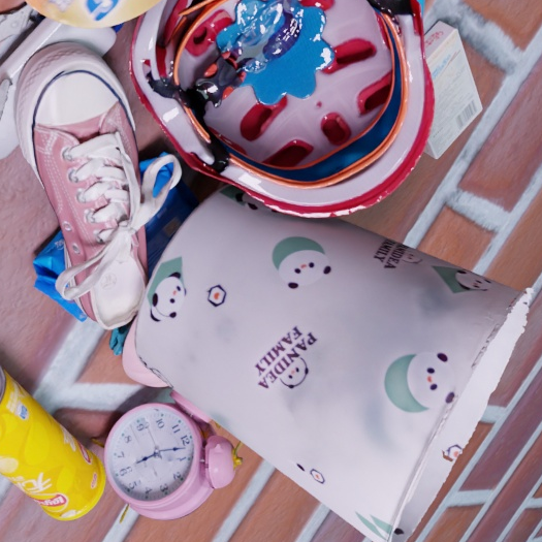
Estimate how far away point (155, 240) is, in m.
0.80
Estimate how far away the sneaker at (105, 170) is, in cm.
70.7
